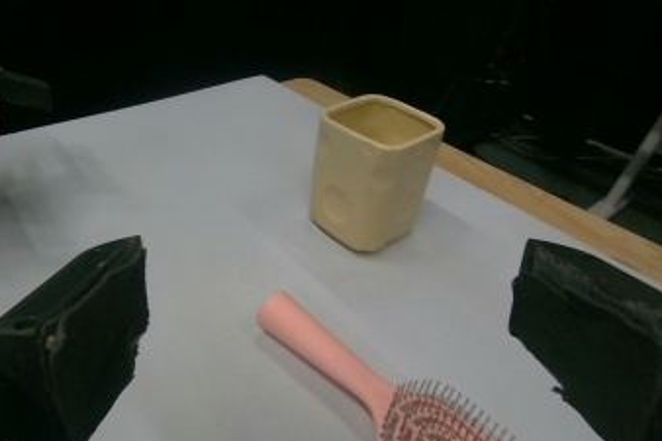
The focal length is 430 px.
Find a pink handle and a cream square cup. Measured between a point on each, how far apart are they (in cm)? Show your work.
Pink handle: pixel (286, 322), depth: about 28.7 cm
Cream square cup: pixel (394, 163), depth: about 31.3 cm
Difference across the image: about 13.6 cm
Depth difference = 31.3 - 28.7 = 2.6 cm
Straight-line distance = sqrt(difference across the image^2 + depth difference^2) = sqrt(13.6^2 + 2.6^2) = 13.8 cm
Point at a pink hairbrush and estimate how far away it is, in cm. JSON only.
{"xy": [437, 434], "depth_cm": 24.1}
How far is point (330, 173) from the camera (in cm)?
35.4
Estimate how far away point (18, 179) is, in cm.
43.6
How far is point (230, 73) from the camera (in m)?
0.787
